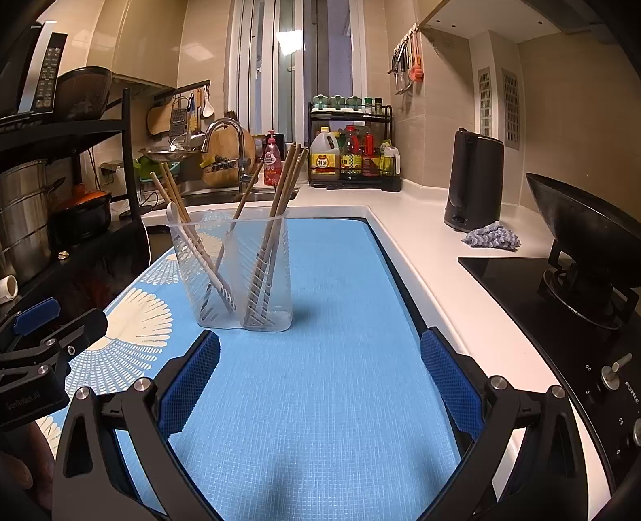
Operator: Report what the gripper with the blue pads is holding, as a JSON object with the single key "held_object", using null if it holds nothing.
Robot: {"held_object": null}
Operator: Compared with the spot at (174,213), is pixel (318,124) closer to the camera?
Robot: no
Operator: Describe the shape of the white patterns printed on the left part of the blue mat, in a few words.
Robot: Fan-shaped
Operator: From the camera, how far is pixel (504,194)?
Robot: about 68 centimeters
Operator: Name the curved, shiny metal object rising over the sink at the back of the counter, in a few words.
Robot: A faucet
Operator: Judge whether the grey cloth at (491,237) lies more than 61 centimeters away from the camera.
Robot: no
